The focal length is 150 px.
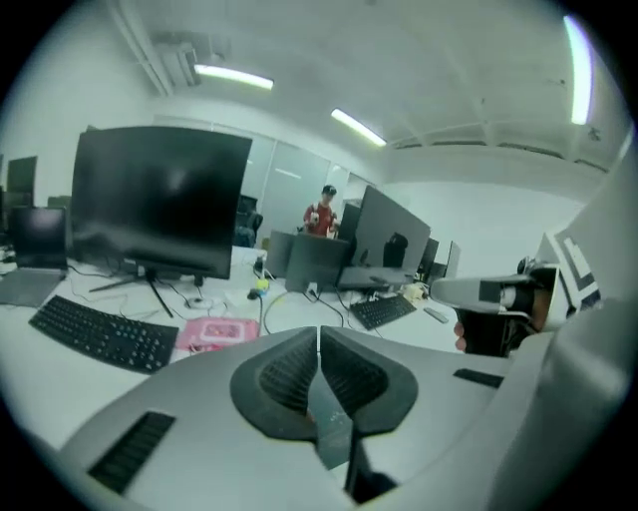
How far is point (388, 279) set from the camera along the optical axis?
0.714m

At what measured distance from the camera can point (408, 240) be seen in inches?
27.63

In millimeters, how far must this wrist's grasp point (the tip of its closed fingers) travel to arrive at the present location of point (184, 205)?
413

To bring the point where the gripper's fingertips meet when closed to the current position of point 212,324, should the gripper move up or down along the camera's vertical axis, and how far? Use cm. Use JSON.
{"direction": "down", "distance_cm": 11.9}

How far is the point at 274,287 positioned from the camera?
57.8 centimetres

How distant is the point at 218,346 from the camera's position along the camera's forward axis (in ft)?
0.837

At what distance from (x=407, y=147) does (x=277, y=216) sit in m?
4.155

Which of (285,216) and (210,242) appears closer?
(210,242)

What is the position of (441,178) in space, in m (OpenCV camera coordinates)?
(2.855, -1.731, 2.734)

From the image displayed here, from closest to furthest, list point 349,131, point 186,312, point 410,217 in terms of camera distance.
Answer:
point 186,312 → point 410,217 → point 349,131

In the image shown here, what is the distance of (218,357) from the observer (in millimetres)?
54

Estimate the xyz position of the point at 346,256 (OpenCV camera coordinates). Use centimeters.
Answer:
(9.9, 1.6, 52.4)

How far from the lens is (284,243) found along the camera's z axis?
691 mm

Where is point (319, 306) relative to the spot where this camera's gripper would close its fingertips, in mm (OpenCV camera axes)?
(-3, 166, 477)

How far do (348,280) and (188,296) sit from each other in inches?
22.18

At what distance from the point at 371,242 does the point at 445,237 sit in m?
3.216

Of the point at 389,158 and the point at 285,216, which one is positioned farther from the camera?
the point at 389,158

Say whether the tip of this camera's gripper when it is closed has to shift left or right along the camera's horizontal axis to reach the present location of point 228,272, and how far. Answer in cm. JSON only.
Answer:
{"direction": "left", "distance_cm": 25.7}

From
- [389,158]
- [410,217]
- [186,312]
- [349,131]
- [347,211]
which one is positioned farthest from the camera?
[389,158]

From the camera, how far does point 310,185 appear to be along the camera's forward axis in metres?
3.125

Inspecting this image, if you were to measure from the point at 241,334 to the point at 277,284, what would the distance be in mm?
310

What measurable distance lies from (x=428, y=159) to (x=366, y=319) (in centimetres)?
446.0

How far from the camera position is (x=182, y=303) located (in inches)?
13.90

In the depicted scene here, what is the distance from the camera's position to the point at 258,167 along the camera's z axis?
2.577 metres

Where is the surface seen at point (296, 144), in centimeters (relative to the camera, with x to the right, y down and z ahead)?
(-45.3, -226.3, 274.9)

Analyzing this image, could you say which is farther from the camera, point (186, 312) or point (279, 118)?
point (279, 118)

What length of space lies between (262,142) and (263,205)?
125.8cm
